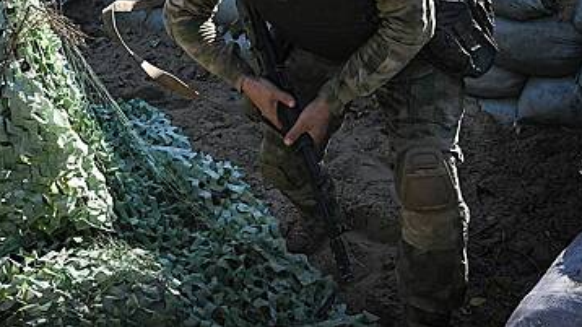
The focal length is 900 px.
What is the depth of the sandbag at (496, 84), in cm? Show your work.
Opposite edges: (465, 80), (525, 83)
Physical size: about 23.5 cm
Apparent size = sqrt((525 - 465)^2 + (83 - 80)^2) = 60 px
Depth = focal length * physical size / apparent size = 900 * 23.5 / 60 = 352.5 cm
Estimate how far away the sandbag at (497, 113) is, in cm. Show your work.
Opposite edges: (477, 104), (516, 104)
Physical size: about 15.4 cm
Apparent size = 516 - 477 = 39 px
Depth = focal length * physical size / apparent size = 900 * 15.4 / 39 = 355.4 cm
